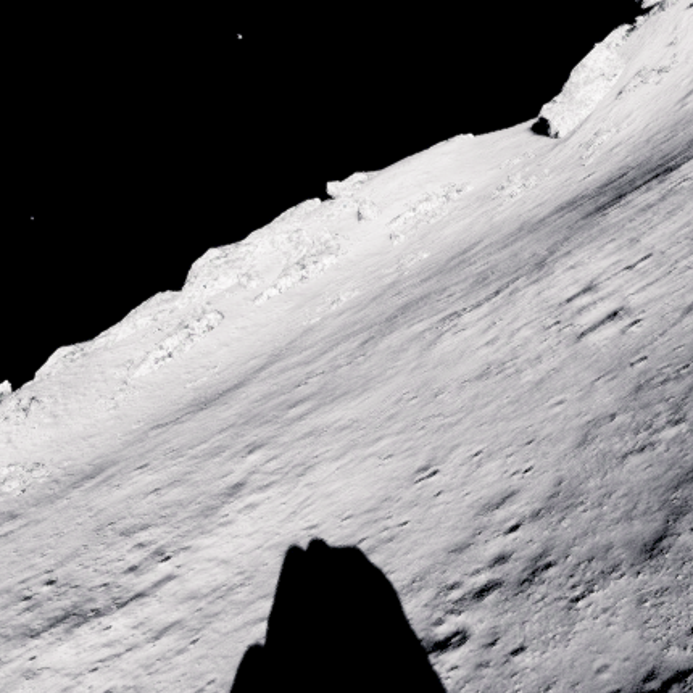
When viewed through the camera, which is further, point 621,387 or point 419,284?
point 419,284

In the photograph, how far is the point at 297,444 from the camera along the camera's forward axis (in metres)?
22.6

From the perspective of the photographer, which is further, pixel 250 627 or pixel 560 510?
pixel 250 627

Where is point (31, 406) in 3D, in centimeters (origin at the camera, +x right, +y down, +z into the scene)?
(-3294, 645, 5288)

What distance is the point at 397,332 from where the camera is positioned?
29.7m

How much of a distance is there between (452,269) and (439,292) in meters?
7.17

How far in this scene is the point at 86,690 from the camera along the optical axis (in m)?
13.7

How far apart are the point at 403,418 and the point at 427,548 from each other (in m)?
7.72

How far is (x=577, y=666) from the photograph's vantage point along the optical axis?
734 cm

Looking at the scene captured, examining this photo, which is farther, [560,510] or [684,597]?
[560,510]

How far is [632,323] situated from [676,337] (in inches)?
82.6

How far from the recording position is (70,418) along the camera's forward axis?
162ft

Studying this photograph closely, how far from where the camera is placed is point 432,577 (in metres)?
11.1

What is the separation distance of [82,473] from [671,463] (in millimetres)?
38172

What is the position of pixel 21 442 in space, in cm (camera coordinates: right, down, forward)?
(-3018, 900, 4667)

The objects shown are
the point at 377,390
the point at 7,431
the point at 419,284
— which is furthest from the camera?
the point at 7,431

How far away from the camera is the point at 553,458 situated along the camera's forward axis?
12.4m

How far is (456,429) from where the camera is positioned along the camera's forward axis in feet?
53.9

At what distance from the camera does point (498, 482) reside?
12.8m

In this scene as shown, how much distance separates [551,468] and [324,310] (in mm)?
40708

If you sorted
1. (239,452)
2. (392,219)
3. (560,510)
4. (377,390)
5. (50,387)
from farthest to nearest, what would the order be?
1. (392,219)
2. (50,387)
3. (239,452)
4. (377,390)
5. (560,510)

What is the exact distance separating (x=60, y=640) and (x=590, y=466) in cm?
1773

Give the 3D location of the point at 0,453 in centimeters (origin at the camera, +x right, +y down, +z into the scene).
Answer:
(-3137, 981, 4544)
